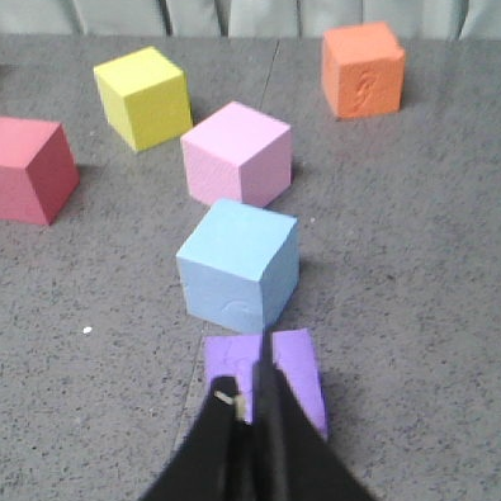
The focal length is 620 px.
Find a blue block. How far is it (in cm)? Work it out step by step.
Position in the image: (237, 261)
Endpoints: (221, 325), (253, 207)
Apparent span = sqrt((253 - 221)^2 + (325 - 207)^2) = 122 px
True span ≈ 8.2 cm
Depth = focal length * true span / apparent span = 620 * 8.2 / 122 = 41.7 cm
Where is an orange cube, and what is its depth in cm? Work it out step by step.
Position in the image: (362, 56)
Endpoints: (364, 24), (364, 116)
Apparent span = 116 - 24 = 92 px
True span ≈ 8.3 cm
Depth = focal length * true span / apparent span = 620 * 8.3 / 92 = 55.9 cm
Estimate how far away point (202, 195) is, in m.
0.506
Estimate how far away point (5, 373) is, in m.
0.406
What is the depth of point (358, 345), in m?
0.403
